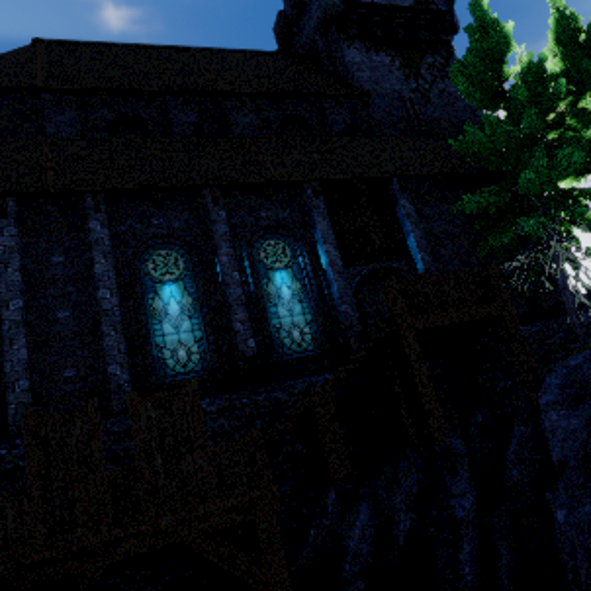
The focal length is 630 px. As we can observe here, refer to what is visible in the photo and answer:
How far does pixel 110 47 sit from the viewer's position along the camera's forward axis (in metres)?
27.4

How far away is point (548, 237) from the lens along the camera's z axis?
17.1 metres

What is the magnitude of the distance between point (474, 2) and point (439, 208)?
7.43 metres

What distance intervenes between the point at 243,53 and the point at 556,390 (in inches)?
861

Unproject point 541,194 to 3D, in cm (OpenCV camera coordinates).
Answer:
(751, -310, 1795)

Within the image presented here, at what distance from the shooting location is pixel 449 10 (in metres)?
29.0

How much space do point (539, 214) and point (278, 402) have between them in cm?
904

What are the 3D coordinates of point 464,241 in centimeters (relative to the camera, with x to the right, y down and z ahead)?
(572, -184, 2027)

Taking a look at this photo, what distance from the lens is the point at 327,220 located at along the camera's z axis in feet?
61.8

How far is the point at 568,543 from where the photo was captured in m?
13.7

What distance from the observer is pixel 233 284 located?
1730cm

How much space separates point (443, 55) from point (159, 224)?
58.1 feet

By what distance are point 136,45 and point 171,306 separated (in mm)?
15823

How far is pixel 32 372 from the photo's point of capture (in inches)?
622

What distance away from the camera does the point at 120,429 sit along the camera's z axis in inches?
593

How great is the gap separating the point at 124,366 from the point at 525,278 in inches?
498

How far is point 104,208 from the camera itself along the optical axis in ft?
57.1

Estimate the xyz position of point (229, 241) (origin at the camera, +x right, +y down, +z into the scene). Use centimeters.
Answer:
(-167, -155, 1780)
